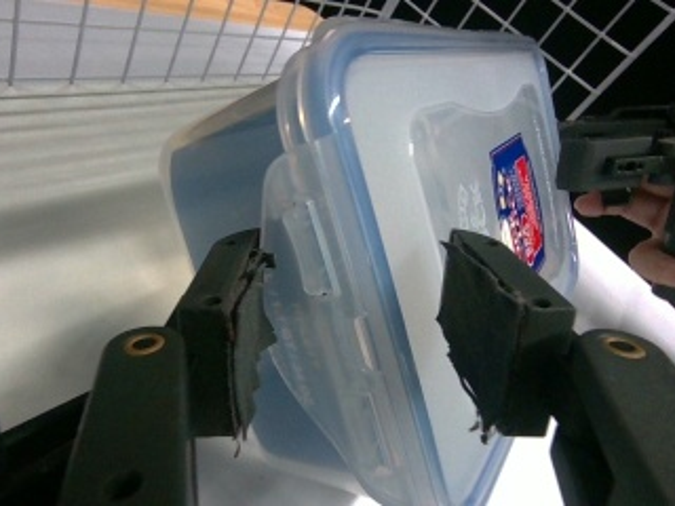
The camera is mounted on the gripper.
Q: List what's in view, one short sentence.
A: I can see a clear plastic container with a lid and a sticker, white wire mesh, dark gripper jaws, and part of a hand at the right.
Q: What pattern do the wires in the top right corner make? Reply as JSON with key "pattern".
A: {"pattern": "grid"}
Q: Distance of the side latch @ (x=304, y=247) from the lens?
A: By my estimate, the side latch @ (x=304, y=247) is 9.1 cm from the camera.
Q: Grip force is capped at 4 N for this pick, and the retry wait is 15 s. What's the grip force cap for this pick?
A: The grip force cap is 4 N.
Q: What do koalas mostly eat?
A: Koalas mostly eat eucalyptus leaves.
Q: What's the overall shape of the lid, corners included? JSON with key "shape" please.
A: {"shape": "rectangle with rounded corners"}
